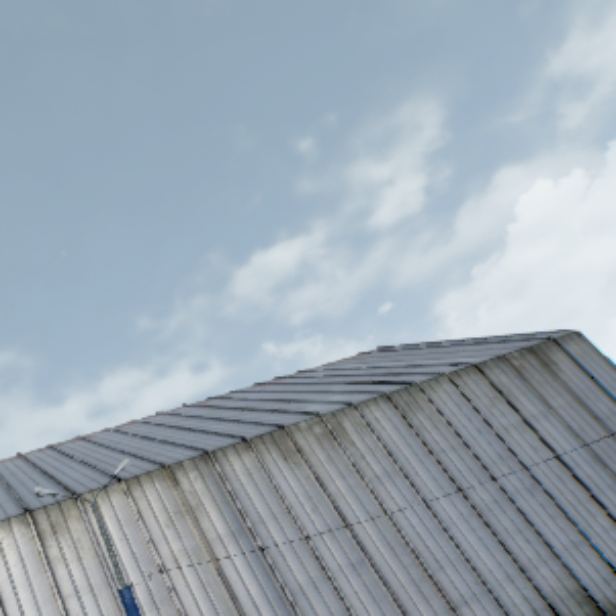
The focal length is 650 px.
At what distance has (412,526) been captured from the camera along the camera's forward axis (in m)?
20.2

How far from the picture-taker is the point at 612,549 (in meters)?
21.7

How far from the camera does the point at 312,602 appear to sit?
17.5 metres

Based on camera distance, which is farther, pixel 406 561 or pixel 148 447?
pixel 148 447

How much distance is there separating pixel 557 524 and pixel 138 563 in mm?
13577

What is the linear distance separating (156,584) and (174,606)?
31.5 inches

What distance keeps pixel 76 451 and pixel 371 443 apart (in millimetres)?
12498

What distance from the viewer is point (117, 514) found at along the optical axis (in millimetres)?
17737

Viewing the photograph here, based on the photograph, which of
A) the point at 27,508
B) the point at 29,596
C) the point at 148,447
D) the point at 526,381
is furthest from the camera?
the point at 526,381

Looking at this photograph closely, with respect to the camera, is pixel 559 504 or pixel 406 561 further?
pixel 559 504

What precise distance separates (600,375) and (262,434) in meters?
14.5

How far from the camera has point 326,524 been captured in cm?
1943

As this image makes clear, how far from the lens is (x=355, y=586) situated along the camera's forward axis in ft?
59.7

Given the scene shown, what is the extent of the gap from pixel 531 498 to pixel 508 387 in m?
4.86

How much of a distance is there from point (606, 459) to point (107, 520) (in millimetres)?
17643

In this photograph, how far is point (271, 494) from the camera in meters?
19.7

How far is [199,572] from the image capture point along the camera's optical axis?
1719cm

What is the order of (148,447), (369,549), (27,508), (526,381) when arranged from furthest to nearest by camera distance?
(526,381) > (148,447) > (369,549) > (27,508)

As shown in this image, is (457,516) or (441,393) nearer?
(457,516)

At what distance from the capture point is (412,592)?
61.0 ft

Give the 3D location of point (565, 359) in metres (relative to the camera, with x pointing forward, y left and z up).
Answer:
(28.05, -10.08, -2.37)

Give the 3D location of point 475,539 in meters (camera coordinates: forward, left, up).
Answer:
(20.53, -5.14, -7.35)

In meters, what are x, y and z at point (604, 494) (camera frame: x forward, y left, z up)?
(23.33, -9.92, -6.57)
